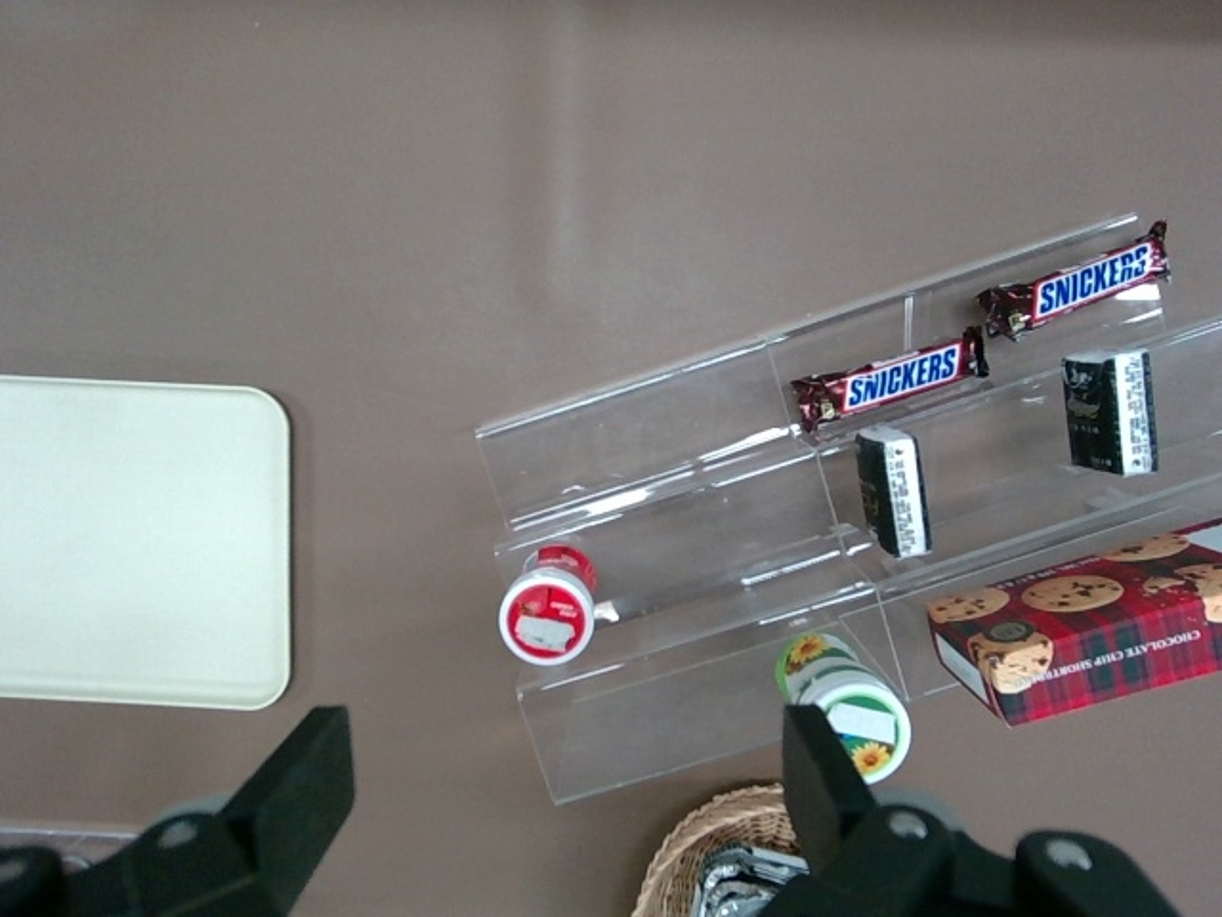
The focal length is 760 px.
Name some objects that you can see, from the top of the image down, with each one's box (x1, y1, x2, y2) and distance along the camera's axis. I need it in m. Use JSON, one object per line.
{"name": "clear plastic organizer tray", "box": [477, 216, 1222, 802], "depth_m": 0.588}
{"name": "Snickers candy bar", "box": [790, 327, 989, 434], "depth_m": 0.498}
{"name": "small black box", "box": [1064, 350, 1159, 476], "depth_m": 0.427}
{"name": "small black box", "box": [855, 426, 932, 558], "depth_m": 0.434}
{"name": "white bottle red lid", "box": [498, 546, 596, 665], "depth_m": 0.420}
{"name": "white bottle green lid", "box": [775, 632, 911, 783], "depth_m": 0.338}
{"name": "wicker basket", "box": [632, 783, 800, 917], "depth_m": 0.582}
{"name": "silver foil packet", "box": [689, 844, 808, 917], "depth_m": 0.566}

